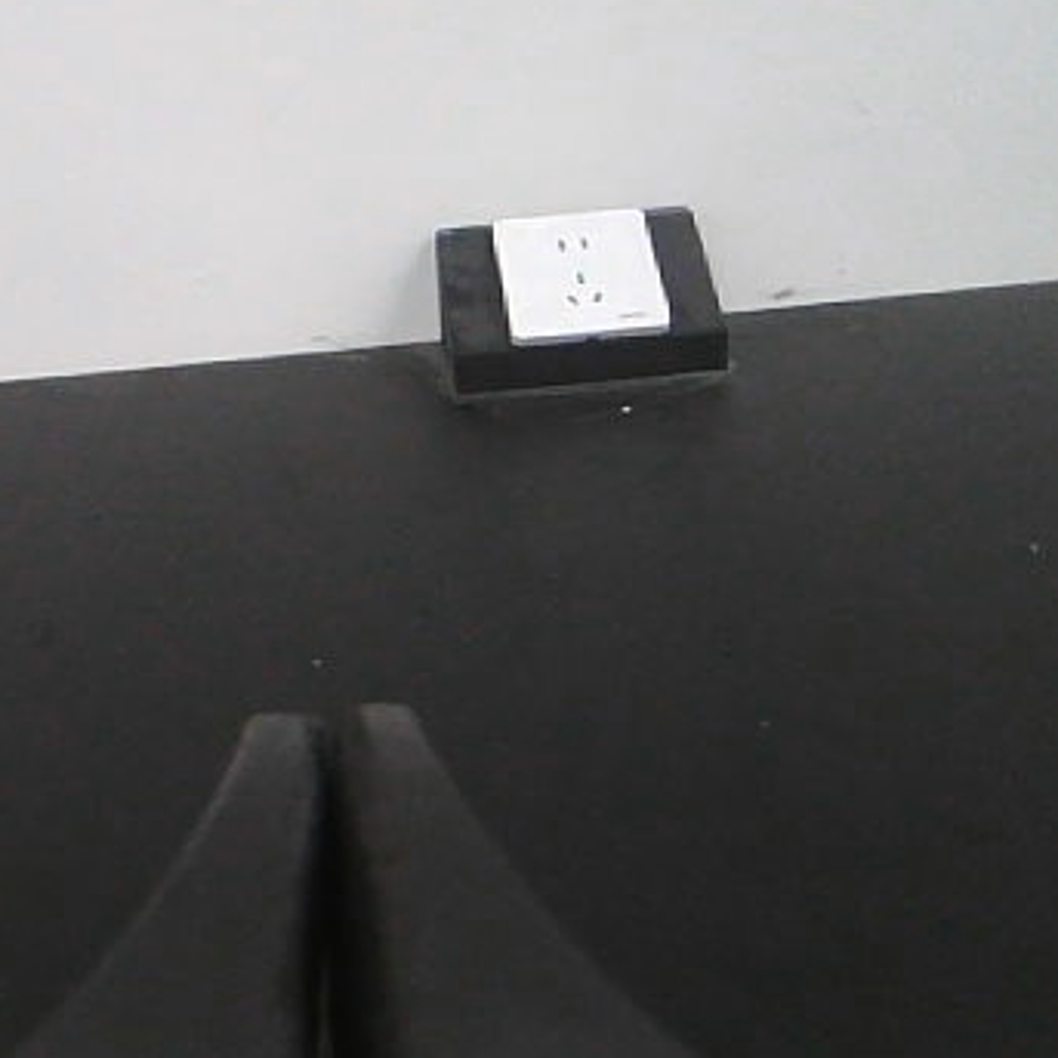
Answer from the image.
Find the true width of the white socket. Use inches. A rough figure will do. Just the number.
3
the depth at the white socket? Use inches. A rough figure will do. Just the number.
32
